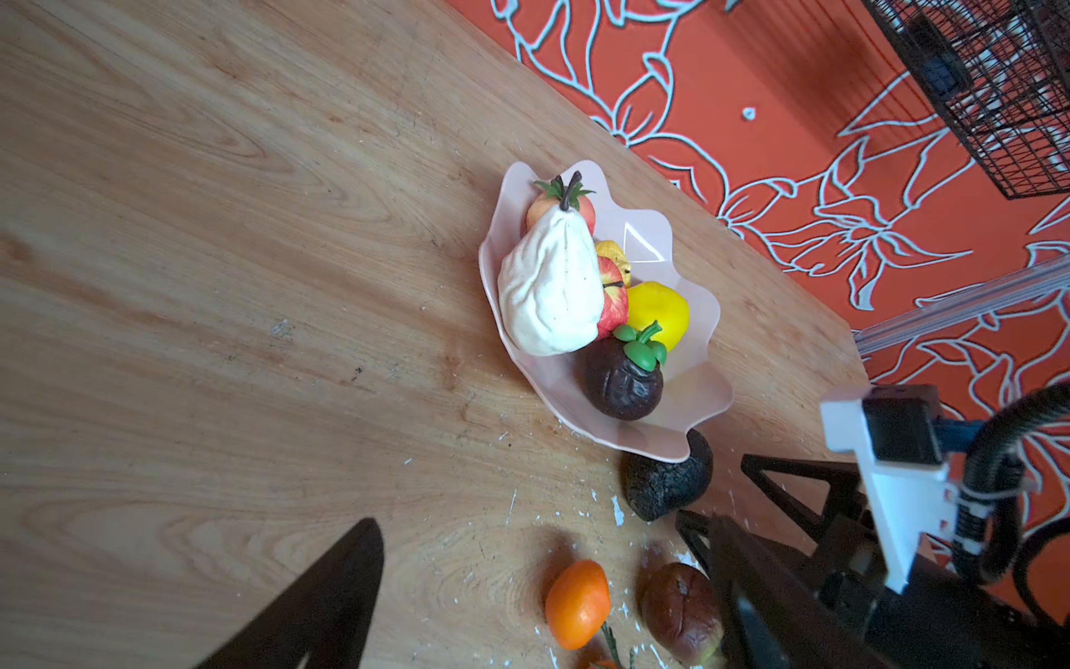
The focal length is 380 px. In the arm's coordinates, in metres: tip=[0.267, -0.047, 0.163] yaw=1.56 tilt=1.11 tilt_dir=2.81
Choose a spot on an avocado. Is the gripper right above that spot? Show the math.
Avocado: pixel (665, 480)
Spot straight below the gripper: (393, 554)
Error right in the picture ≈ 0.177 m
Error up in the picture ≈ 0.046 m
Picture right, in the arm's axes = (cos(yaw), sin(yaw)) = (cos(1.56), sin(1.56)) = (0.011, 1.000)
Picture up, in the arm's axes = (-sin(yaw), cos(yaw)) = (-1.000, 0.011)
Move = error right × picture right + error up × picture up = 0.177 × (0.011, 1.000) + 0.046 × (-1.000, 0.011) = (-0.044, 0.178) m
Target = tip + move = (0.267, -0.047) + (-0.044, 0.178) = (0.223, 0.131) m
Distance to move = √((-0.044)² + 0.178²) = 0.183 m
Lined up (within 0.02 m)? 0.183 ≥ 0.02, so no
